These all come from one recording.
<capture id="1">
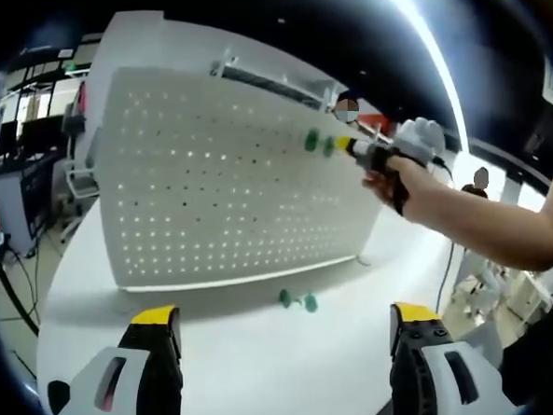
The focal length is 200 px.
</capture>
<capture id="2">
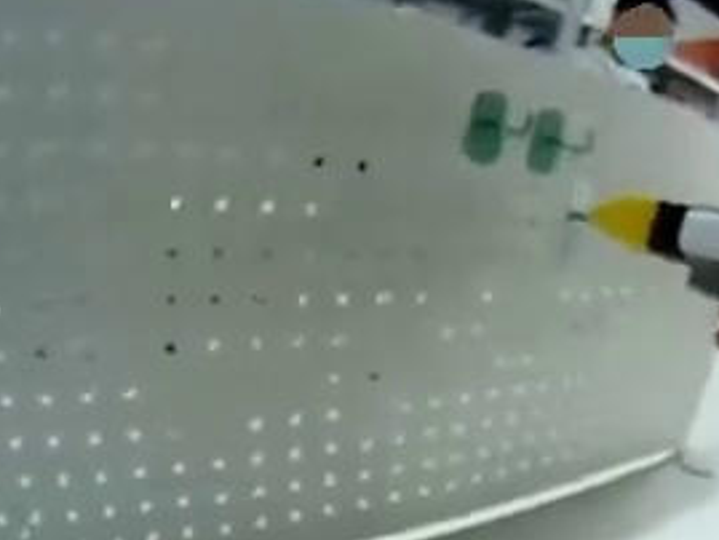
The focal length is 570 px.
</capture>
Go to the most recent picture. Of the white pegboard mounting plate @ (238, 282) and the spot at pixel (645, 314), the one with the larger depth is the spot at pixel (645, 314).
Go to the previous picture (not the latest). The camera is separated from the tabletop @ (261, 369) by 223 millimetres.
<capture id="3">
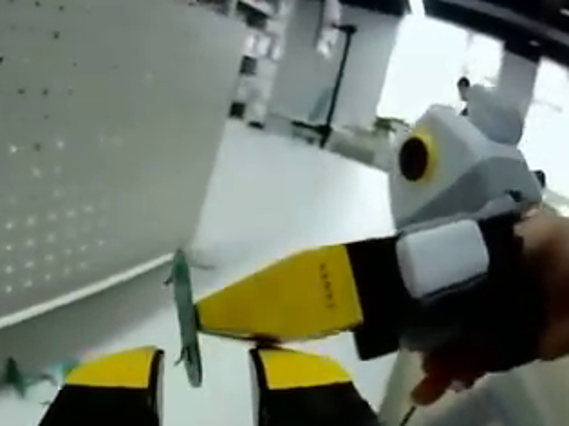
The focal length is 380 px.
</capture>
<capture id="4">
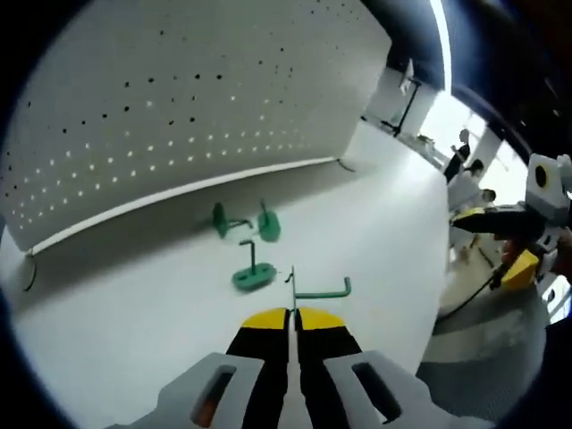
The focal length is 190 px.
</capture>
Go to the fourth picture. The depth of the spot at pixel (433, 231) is 378 millimetres.
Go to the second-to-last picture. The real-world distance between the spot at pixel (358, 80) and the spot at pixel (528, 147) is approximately 2617 millimetres.
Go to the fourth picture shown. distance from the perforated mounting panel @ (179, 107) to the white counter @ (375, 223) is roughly 342 millimetres
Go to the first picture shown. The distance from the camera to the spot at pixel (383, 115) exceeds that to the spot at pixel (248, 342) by 3719 millimetres.
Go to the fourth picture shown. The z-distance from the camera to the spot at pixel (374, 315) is 184 millimetres.
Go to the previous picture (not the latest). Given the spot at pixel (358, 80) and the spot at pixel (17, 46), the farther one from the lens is the spot at pixel (358, 80).
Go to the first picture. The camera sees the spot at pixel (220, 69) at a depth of 1665 millimetres.
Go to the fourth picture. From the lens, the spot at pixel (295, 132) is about 308 millimetres away.
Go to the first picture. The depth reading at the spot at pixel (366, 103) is 3706 millimetres.
